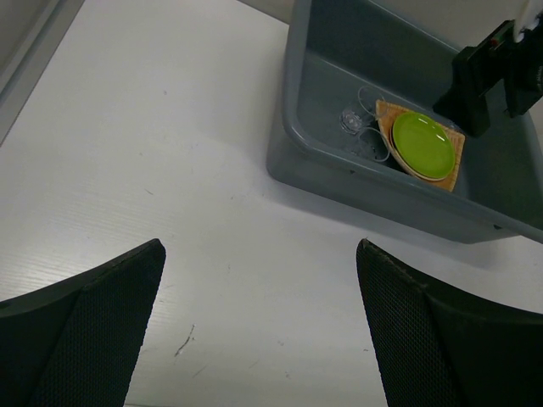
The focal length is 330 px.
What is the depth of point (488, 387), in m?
0.061
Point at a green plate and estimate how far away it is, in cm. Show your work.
Position in the image: (425, 147)
Edges: (397, 118), (450, 172)
Apparent size = √((450 - 397)² + (172 - 118)²) = 76 px
Actual size ≈ 14.7 cm
Depth = focal length × actual size / apparent size = 330 × 14.7 / 76 = 63.8 cm
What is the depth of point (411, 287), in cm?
9.1
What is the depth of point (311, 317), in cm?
46.7
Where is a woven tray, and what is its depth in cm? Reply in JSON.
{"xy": [394, 110], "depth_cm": 66.3}
